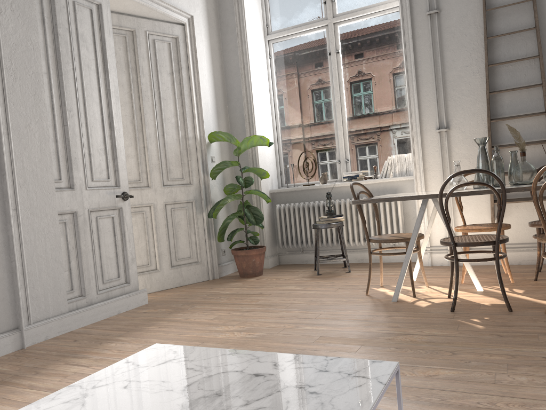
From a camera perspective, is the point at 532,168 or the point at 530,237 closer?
the point at 532,168

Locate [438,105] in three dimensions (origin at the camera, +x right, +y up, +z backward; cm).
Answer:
(164, 102, -469)

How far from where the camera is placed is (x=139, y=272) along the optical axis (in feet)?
15.6

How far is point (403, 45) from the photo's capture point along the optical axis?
4.81 meters

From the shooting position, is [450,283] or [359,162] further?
[359,162]

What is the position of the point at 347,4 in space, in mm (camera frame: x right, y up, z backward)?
(877, 2414, -5574)

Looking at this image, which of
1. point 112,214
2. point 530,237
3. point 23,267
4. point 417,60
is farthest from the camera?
point 417,60

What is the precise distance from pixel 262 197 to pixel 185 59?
1715 mm

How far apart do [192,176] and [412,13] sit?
283 centimetres

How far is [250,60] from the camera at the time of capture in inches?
223

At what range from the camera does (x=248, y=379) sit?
125 centimetres

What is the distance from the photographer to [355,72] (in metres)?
5.59

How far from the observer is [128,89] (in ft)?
15.6

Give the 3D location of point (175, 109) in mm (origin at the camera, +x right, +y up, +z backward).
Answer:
(-1049, 1064, -5069)

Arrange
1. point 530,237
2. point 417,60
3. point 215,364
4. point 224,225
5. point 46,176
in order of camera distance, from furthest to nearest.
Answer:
point 224,225, point 417,60, point 530,237, point 46,176, point 215,364

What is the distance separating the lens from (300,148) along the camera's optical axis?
5.97 meters

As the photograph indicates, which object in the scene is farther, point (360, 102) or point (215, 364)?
point (360, 102)

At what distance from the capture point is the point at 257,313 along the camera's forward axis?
3550 millimetres

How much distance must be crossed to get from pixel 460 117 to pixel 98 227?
11.5 ft

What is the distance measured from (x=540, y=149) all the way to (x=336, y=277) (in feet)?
7.33

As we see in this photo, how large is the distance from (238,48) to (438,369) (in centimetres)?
452

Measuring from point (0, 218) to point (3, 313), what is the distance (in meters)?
0.63

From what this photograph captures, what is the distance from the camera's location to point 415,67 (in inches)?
189
